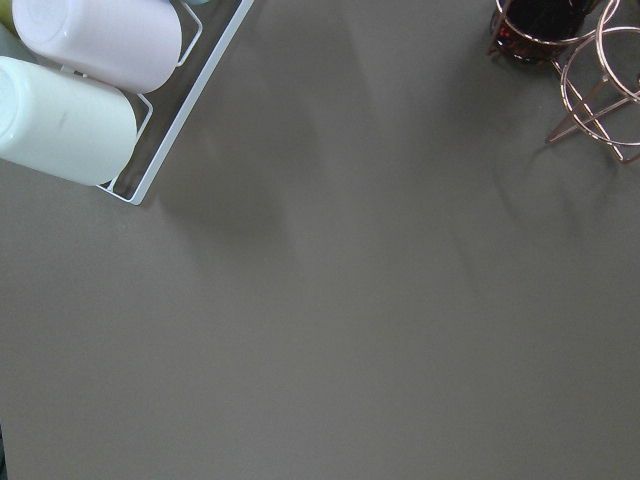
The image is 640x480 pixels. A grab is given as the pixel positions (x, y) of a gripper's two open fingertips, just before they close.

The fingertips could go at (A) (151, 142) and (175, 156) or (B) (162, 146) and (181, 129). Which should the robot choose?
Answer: A

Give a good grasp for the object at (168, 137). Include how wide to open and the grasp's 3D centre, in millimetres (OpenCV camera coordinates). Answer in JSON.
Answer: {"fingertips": [[162, 129], [184, 140]], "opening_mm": 25, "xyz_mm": [-134, -99, 426]}

